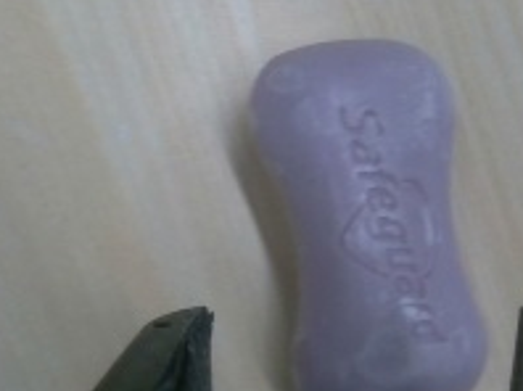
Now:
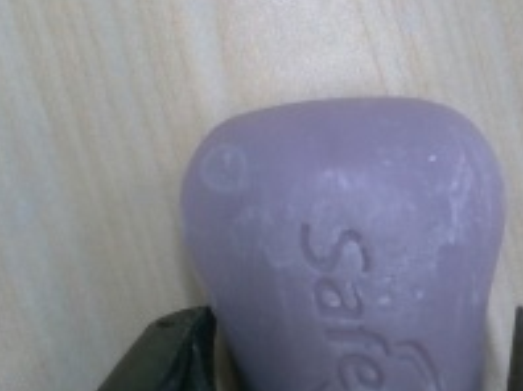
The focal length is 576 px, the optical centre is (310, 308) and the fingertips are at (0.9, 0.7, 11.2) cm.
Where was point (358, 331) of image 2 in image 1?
[378, 173]
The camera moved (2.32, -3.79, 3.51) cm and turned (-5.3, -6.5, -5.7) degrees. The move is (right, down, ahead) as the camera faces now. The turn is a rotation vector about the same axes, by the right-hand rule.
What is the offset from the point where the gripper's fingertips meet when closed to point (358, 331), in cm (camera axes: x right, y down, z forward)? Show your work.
Match in image 1: (378, 173)
Lens distortion: small
Corrected for the turn = (378, 173) rotated by (5.3, 6.5, 5.7) degrees = (465, 123)
Shift in y = 123 - 331 = -208 px
Pixels from centre = 123 - 308 = -185 px
Depth = (focal length * move down - pixels from centre * move ahead) / shift = (576 * (-3.79) - (-185) * 3.51) / (-208) = (-2183.04 - (-649.35)) / (-208) = -1533.69 / (-208) = 7.4 cm
Right of the camera = (x - centre x) * depth / focal length = (358 - 310) * 7.4 / 576 = 0.6 cm
Down from the camera = (y - centre y) * depth / focal length = (331 - 308) * 7.4 / 576 = 0.3 cm
From the fingertips = (right, down, depth) - fingertips = (0.6, 0.3, 7.4) - (0.9, 0.7, 11.2) = (-0.3, -0.4, -3.8) cm
Between the fingers? maybe
